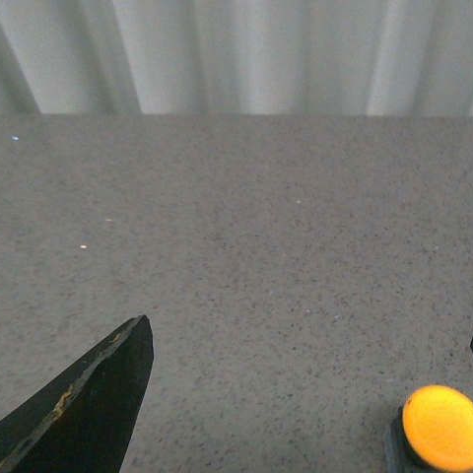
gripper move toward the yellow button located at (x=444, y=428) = 0.07m right, 0.10m down, 0.04m forward
